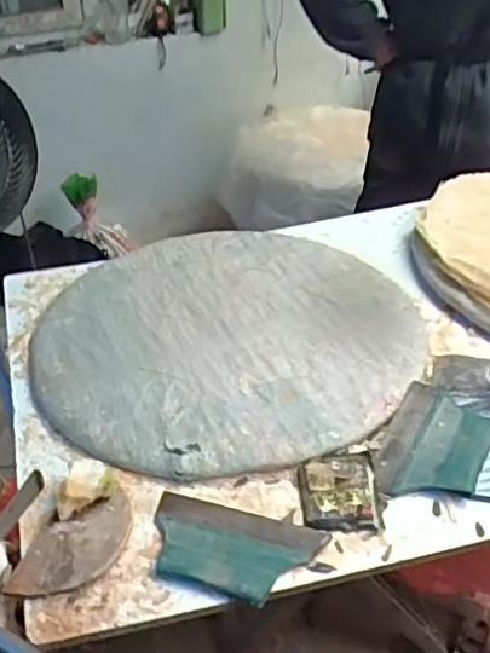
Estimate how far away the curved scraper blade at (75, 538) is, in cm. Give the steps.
Edges: (4, 583), (131, 525)
Actual size ≈ 16.7 cm
Size in pixels = √((131 − 4)² + (583 − 525)²) = 140 px
Focal length ≈ 690 px
Depth = focal length × actual size ÷ size in pixels = 690 × 16.7 ÷ 140 = 82.3 cm
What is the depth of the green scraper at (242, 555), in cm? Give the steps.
Edges: (158, 503), (326, 545)
Actual size ≈ 20.1 cm
Size in pixels = √((326 − 158)² + (545 − 503)²) = 173 px
Depth = focal length × actual size ÷ size in pixels = 690 × 20.1 ÷ 173 = 80.2 cm
